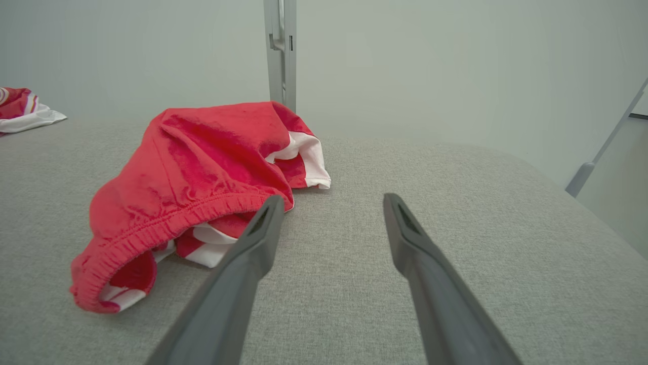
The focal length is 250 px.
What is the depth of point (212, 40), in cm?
66.8
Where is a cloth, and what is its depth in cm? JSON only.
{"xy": [255, 147], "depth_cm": 23.0}
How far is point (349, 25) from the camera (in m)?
0.626
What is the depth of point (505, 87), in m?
0.674
